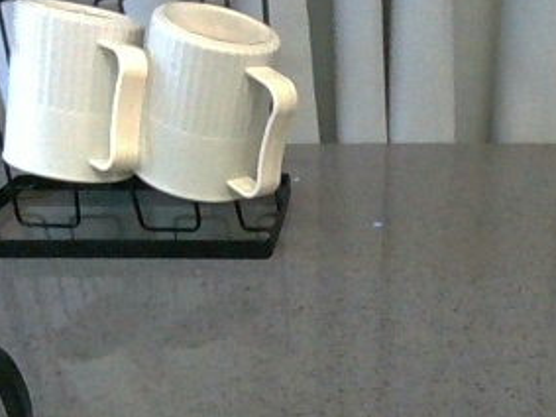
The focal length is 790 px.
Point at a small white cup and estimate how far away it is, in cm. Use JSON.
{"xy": [79, 67], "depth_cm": 45.6}
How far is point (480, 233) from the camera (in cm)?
56.1
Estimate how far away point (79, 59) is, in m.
0.454
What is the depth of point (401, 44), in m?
0.708
